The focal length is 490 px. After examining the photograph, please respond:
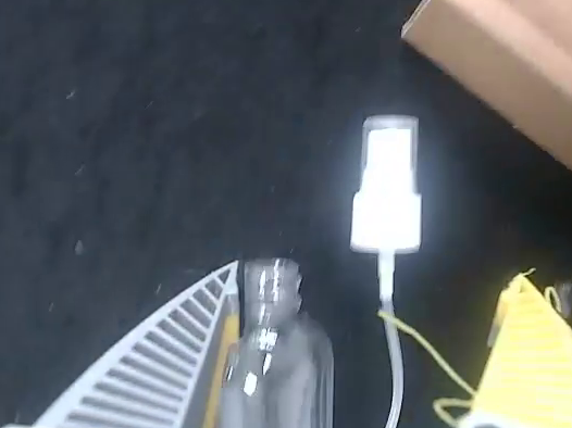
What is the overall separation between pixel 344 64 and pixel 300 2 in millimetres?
26

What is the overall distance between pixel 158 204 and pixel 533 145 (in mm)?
134

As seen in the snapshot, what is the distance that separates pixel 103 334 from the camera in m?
0.187

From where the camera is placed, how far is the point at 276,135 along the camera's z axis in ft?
0.571

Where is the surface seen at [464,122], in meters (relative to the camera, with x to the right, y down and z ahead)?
(0.062, -0.032, 0.171)

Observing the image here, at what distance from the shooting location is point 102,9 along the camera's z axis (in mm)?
175

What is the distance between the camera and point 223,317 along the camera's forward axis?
0.365 feet

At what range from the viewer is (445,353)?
0.592 feet

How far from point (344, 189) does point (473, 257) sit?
0.052 meters

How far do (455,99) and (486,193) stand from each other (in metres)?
0.035

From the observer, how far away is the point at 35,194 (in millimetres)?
182

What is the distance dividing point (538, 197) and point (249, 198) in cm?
10.2

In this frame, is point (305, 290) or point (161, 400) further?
point (305, 290)

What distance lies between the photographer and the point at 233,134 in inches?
6.88

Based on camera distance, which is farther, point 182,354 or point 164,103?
point 164,103

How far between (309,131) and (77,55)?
0.284 ft

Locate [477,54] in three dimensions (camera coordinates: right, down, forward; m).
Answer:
(0.054, -0.045, 0.138)

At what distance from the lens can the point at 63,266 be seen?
184 mm

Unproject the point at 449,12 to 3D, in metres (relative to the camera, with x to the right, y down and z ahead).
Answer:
(0.042, -0.052, 0.127)

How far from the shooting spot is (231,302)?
0.383 ft
